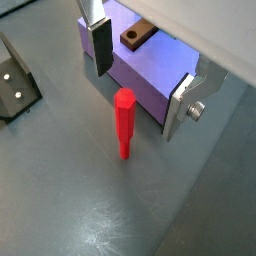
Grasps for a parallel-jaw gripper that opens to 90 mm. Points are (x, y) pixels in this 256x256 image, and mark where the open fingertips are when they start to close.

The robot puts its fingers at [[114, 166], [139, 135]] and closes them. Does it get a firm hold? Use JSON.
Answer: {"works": false, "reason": "slips"}

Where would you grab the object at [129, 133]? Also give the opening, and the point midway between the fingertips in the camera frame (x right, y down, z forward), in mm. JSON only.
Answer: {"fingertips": [[106, 120], [142, 120]], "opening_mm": 44, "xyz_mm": [-1, -6, 188]}

